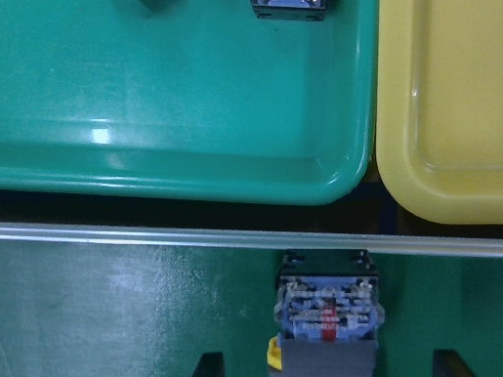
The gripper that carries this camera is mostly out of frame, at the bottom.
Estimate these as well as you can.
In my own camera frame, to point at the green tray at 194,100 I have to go up.
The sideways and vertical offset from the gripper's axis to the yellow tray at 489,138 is 89mm to the right and 84mm up.
